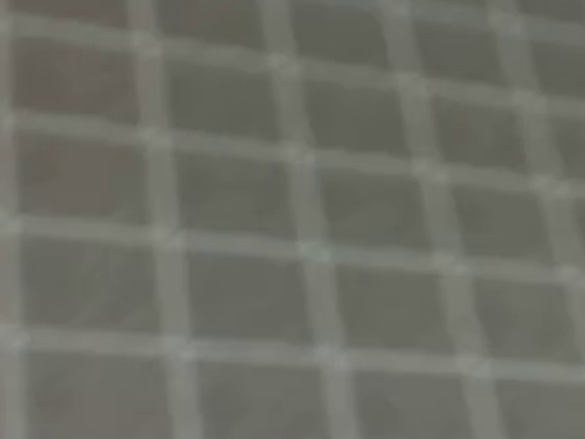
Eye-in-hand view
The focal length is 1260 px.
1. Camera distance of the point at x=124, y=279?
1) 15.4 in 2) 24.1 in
1) 15.4 in
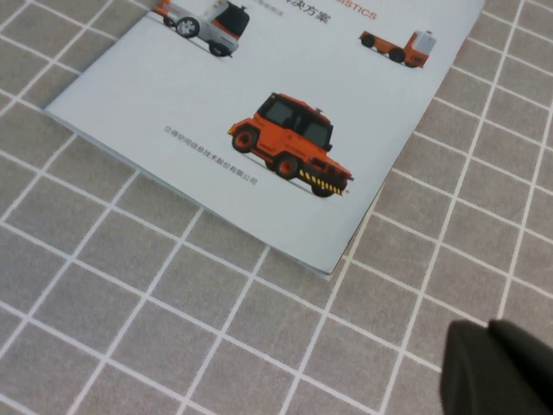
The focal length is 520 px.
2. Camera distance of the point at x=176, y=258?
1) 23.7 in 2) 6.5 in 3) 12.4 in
3) 12.4 in
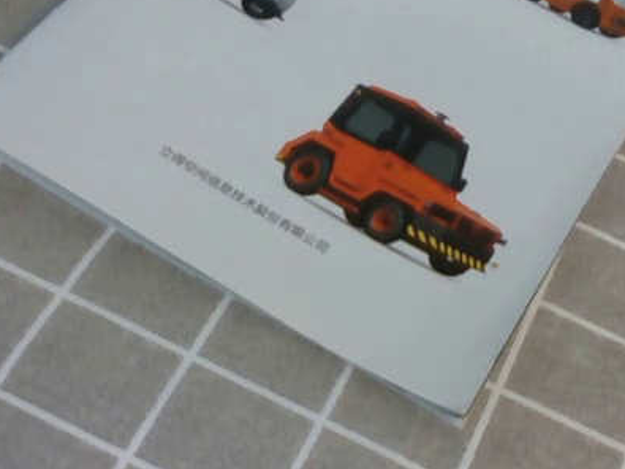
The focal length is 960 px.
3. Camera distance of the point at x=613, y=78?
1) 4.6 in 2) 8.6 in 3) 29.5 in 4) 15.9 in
4) 15.9 in
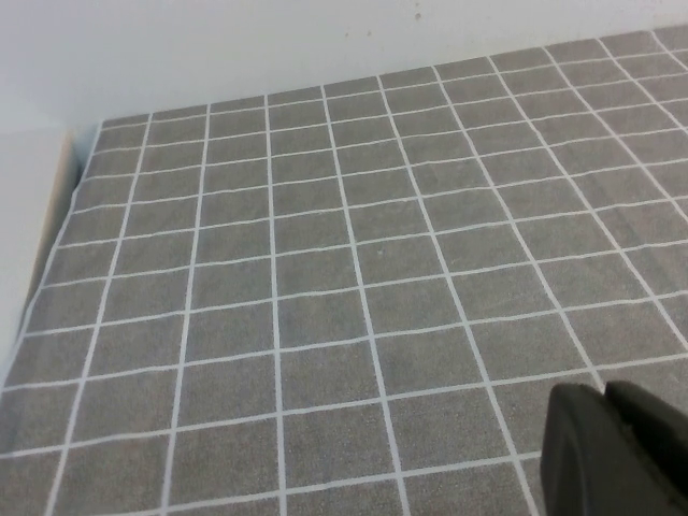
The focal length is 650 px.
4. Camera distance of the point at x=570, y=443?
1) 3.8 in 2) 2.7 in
1) 3.8 in
